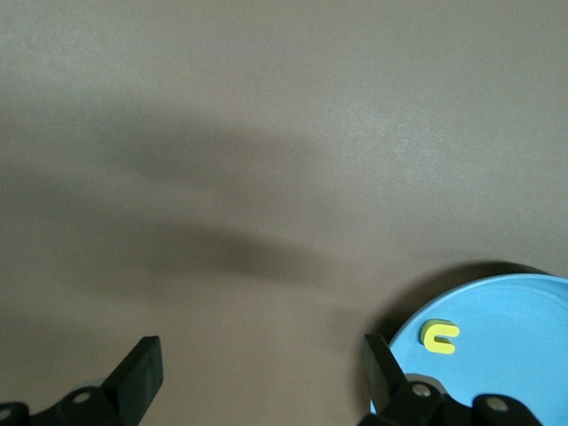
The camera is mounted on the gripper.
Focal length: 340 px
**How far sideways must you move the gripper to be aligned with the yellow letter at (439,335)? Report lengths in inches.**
right 5

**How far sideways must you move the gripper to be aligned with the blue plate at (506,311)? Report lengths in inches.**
right 7

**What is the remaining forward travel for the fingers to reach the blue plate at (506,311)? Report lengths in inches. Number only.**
3

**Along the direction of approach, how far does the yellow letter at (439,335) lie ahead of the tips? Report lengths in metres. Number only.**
0.09

